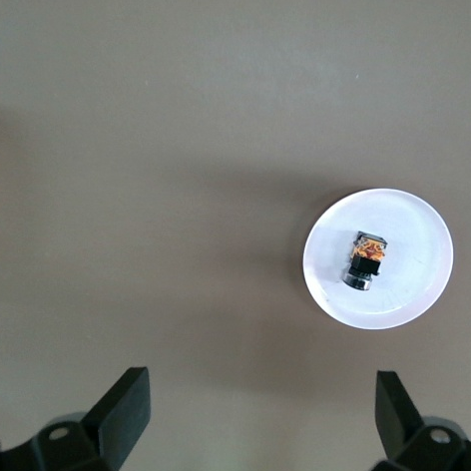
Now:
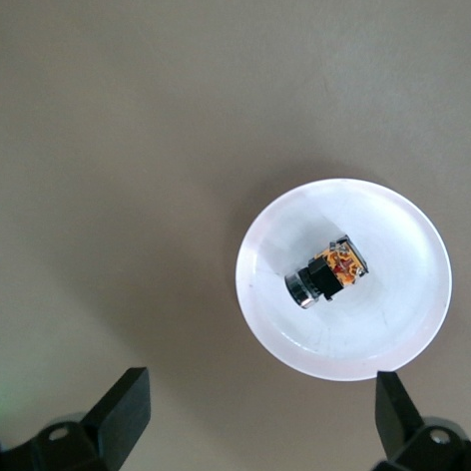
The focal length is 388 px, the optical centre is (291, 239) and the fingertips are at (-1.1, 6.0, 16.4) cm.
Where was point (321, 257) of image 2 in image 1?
[355, 255]
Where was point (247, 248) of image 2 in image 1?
[310, 280]
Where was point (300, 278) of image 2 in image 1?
[353, 275]
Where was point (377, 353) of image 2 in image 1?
[429, 284]
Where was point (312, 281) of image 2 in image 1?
[361, 271]
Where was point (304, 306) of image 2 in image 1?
[367, 289]
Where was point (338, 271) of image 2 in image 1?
[370, 255]
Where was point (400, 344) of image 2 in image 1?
[438, 268]
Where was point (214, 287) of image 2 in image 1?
[307, 318]
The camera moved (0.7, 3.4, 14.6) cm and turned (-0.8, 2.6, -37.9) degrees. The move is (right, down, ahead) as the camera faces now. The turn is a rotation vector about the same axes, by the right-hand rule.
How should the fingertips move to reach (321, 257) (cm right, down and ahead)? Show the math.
Match in image 1: (355, 255)
Lens distortion: small, but the point shifts too little to triangulate reliably
Depth by eye ~ 32.3 cm
Right of the camera = (x - centre x) * depth / focal length = (321 - 291) * 32.3 / 388 = 2.5 cm
Down from the camera = (y - centre y) * depth / focal length = (257 - 239) * 32.3 / 388 = 1.5 cm
Offset = (right, down, depth) - fingertips = (2.5, 1.5, 32.3) - (-1.1, 6.0, 16.4) = (3.6, -4.5, 15.9) cm
Between the fingers? no
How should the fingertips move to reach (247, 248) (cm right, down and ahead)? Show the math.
Match in image 1: (310, 280)
Lens distortion: small
Corrected for the turn = (310, 280) rotated by (0.8, -2.6, 37.9) degrees = (266, 272)
Parallax in y = 272 - 248 = 24 px
Pixels from centre = 272 - 239 = 33 px
Depth = (focal length * move down - pixels from centre * move ahead) / parallax = (388 * 3.4 - 33 * 14.6) / 24 = (1319.2 - 481.8) / 24 = 837.4 / 24 = 34.9 cm
Right of the camera = (x - centre x) * depth / focal length = (247 - 291) * 34.9 / 388 = -4.0 cm
Down from the camera = (y - centre y) * depth / focal length = (248 - 239) * 34.9 / 388 = 0.8 cm
Offset = (right, down, depth) - fingertips = (-4.0, 0.8, 34.9) - (-1.1, 6.0, 16.4) = (-2.9, -5.2, 18.5) cm
Between the fingers? no
